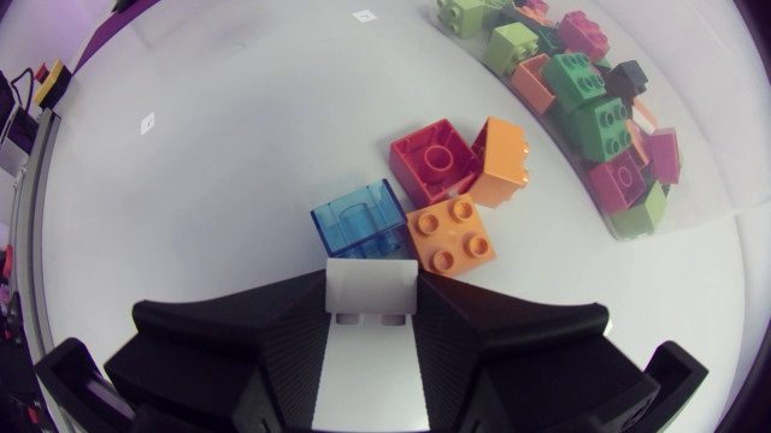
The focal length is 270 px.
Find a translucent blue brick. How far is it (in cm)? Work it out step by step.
Position in the image: (359, 221)
Endpoints: (325, 244), (402, 209)
Size in the image = √((402 - 325)² + (244 - 209)²) = 85 px
Actual size ≈ 3.1 cm
Depth = focal length × actual size / size in the image = 270 × 3.1 / 85 = 9.8 cm
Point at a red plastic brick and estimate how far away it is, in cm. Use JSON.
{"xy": [435, 162], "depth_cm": 12.5}
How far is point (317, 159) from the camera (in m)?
0.14
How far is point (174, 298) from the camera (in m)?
0.11
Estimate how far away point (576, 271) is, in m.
0.12
